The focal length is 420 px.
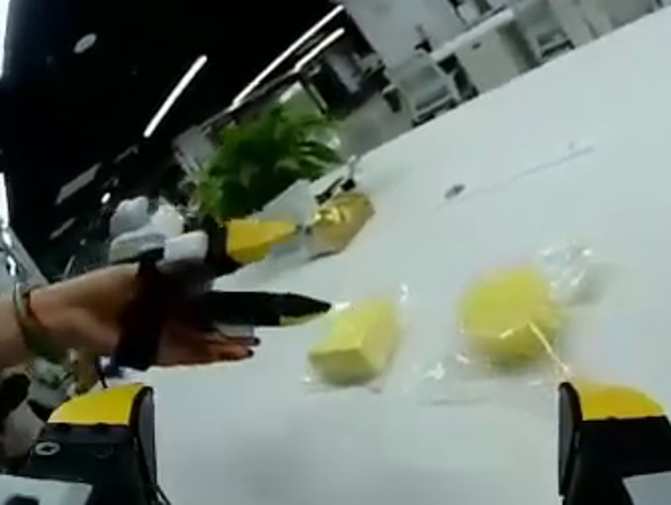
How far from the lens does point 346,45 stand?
5.05 meters

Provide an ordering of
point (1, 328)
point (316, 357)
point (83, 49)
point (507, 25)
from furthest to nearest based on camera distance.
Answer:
1. point (83, 49)
2. point (507, 25)
3. point (316, 357)
4. point (1, 328)

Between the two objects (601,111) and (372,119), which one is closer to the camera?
(601,111)

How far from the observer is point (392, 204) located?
32.61 inches

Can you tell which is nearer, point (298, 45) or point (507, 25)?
point (507, 25)

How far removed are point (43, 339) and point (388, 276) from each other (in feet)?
1.43

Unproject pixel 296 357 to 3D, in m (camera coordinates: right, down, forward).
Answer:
(-0.053, 0.141, 0.557)

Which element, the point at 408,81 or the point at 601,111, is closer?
the point at 601,111

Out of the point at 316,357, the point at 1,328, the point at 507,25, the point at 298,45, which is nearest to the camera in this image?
the point at 1,328

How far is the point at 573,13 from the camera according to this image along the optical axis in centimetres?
212.8

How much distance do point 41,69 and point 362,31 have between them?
400.7 centimetres

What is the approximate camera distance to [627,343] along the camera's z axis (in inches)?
9.42

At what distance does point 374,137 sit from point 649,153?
498.7 centimetres

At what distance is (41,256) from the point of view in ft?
15.18

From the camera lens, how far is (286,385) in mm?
514

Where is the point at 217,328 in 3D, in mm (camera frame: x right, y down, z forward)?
(-97, 64, 339)

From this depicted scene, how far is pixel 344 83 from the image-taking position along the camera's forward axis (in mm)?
5162

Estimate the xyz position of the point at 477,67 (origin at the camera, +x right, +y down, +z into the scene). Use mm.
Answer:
(1086, -1402, 2902)

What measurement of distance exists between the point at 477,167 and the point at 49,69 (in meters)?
3.98

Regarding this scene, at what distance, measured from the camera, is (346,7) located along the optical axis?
499.4 centimetres

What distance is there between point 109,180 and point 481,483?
5.79 metres

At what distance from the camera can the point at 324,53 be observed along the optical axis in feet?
16.59

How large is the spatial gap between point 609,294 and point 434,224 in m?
0.35
